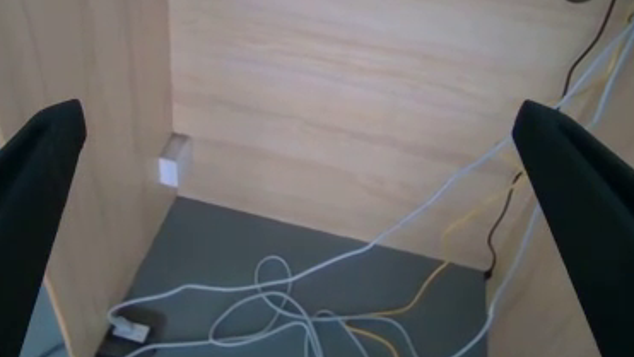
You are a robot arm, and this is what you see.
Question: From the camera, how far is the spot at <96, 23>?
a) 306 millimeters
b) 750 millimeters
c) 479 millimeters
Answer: b

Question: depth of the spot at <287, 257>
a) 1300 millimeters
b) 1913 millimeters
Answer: a

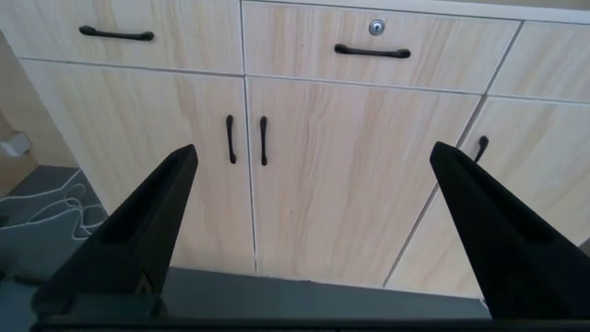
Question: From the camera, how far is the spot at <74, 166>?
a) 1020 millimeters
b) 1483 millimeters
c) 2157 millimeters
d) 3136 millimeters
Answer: b

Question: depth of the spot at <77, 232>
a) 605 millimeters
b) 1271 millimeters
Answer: b

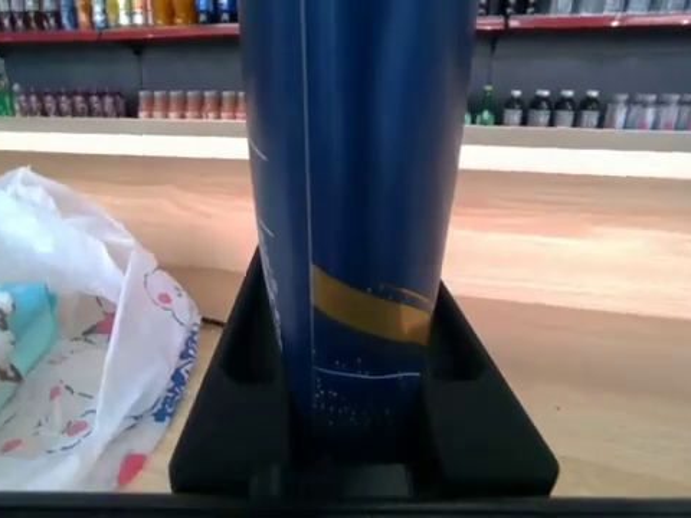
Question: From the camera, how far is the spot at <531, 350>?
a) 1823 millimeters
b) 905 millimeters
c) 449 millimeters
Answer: c

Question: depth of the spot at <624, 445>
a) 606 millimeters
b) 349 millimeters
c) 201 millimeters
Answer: b

